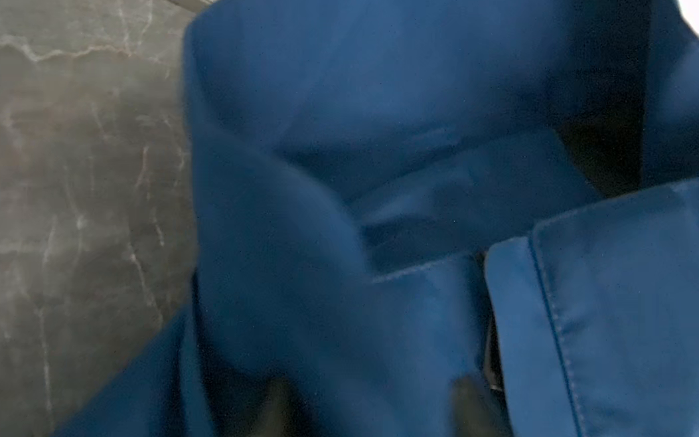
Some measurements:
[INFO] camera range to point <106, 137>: 13.8 cm
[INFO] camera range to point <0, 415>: 12.1 cm
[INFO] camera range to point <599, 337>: 13.6 cm
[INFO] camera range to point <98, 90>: 13.7 cm
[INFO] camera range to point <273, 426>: 8.4 cm
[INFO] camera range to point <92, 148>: 13.5 cm
